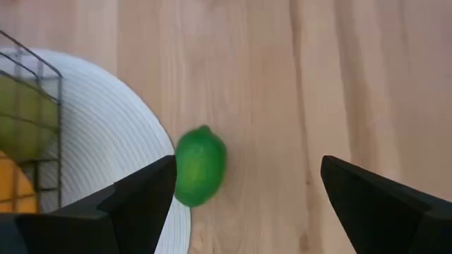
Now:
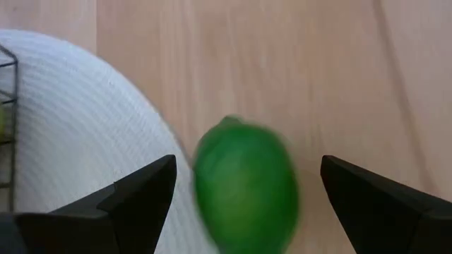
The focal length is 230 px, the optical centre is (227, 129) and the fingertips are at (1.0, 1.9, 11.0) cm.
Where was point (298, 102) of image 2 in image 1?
[244, 121]
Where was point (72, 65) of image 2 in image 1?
[99, 82]
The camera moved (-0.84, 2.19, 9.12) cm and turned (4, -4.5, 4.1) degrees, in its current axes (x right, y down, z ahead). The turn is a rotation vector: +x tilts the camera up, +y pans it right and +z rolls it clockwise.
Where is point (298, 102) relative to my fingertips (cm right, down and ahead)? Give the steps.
In image 1: (244, 121)
Lens distortion: small
Without the rotation = (244, 121) rotated by (-4, 4.5, -4.1) degrees = (262, 135)
Shift in x = 262 - 298 = -36 px
Pixels from centre = 262 - 227 = 35 px
Depth = (focal length * move right - pixels from centre * move ahead) / shift = (230 * (-0.84) - 35 * 9.12) / (-36) = (-193.2 - 319.2) / (-36) = -512.4 / (-36) = 14.2 cm
Right of the camera = (x - centre x) * depth / focal length = (298 - 227) * 14.2 / 230 = 4.4 cm
Down from the camera = (y - centre y) * depth / focal length = (102 - 129) * 14.2 / 230 = -1.7 cm
From the fingertips = (right, down, depth) - fingertips = (4.4, -1.7, 14.2) - (1.0, 1.9, 11.0) = (3.4, -3.6, 3.2) cm
Between the fingers? no
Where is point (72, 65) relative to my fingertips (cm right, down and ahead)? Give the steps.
In image 1: (99, 82)
Lens distortion: small
Without the rotation = (99, 82) rotated by (-4, 4.5, -4.1) degrees = (121, 108)
Shift in x = 121 - 72 = 49 px
Pixels from centre = 121 - 227 = -106 px
Depth = (focal length * move right - pixels from centre * move ahead) / shift = (230 * (-0.84) - (-106) * 9.12) / 49 = (-193.2 - (-966.72)) / 49 = 773.52 / 49 = 15.8 cm
Right of the camera ≈ -10.8 cm
Down from the camera ≈ -4.4 cm
From the fingertips = (right, down, depth) - fingertips = (-10.8, -4.4, 15.8) - (1.0, 1.9, 11.0) = (-11.8, -6.3, 4.8) cm
Between the fingers? no
